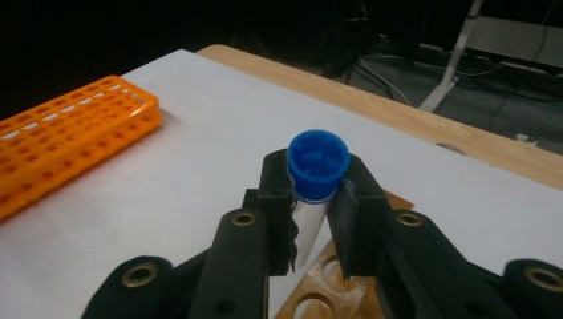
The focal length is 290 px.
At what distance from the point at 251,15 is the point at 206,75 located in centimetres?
122.1

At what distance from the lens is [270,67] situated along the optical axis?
58.3cm

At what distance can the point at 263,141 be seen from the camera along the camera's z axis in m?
0.393

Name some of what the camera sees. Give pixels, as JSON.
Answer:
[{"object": "test tube", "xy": [318, 174]}]

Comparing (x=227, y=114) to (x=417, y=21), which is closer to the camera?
(x=227, y=114)

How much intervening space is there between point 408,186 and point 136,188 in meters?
0.317

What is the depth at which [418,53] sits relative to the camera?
75.58 inches

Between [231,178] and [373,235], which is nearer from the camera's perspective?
[373,235]

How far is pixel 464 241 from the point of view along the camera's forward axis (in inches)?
10.88

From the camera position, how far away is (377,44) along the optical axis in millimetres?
2035

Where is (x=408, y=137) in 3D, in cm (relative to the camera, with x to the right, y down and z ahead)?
(17.1, -2.9, 38.8)

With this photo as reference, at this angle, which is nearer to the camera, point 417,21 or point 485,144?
point 485,144

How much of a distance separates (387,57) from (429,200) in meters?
1.819

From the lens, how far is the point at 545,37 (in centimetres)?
123.4

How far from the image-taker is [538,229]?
283 millimetres

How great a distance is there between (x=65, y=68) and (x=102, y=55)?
0.432ft

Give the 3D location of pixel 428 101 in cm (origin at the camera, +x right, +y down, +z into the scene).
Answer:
(76.0, -29.6, 148.5)

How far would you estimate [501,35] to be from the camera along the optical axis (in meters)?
1.328
